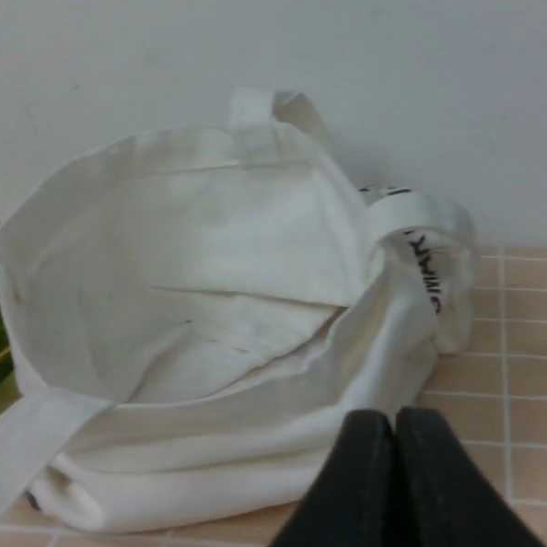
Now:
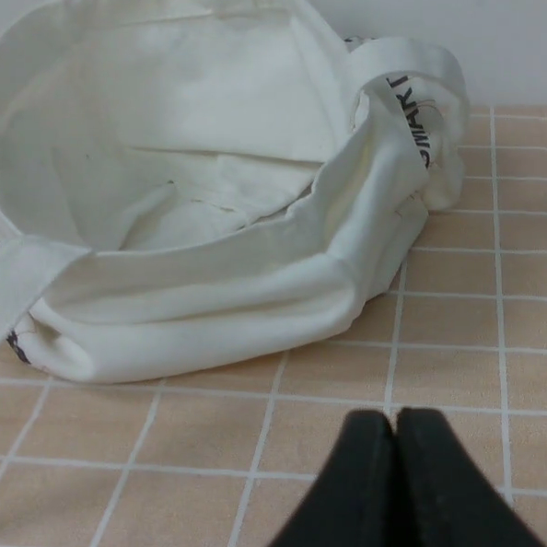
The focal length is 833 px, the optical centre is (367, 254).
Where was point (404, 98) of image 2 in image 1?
[417, 244]
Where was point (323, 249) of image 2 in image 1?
[336, 399]
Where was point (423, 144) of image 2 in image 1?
[434, 290]
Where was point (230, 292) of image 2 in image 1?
[242, 443]
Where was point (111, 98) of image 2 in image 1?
[136, 241]
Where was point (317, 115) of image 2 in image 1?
[331, 261]
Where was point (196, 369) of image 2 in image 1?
[206, 518]
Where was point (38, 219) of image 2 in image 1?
[60, 363]
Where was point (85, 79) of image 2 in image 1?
[112, 224]
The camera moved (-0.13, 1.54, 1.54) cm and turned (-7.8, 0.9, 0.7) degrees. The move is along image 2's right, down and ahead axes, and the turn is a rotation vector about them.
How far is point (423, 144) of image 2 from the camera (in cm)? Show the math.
Match in image 1: (434, 290)
Lens distortion: small
Without the rotation = (434, 290) rotated by (7.8, -0.9, -0.7) degrees = (421, 176)
Shift in y = 176 - 144 = 32 px
Pixels from centre = 176 - 254 = -78 px
Depth = (focal length * move down - pixels from centre * move ahead) / shift = (833 * 1.54 - (-78) * 1.54) / 32 = (1282.82 - (-120.12)) / 32 = 1402.94 / 32 = 43.8 cm
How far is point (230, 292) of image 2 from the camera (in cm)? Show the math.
Match in image 1: (242, 443)
Lens distortion: small
Without the rotation = (242, 443) rotated by (7.8, -0.9, -0.7) degrees = (233, 328)
Shift in y = 328 - 292 = 36 px
Pixels from centre = 328 - 254 = 74 px
Depth = (focal length * move down - pixels from centre * move ahead) / shift = (833 * 1.54 - 74 * 1.54) / 36 = (1282.82 - 113.96) / 36 = 1168.86 / 36 = 32.5 cm
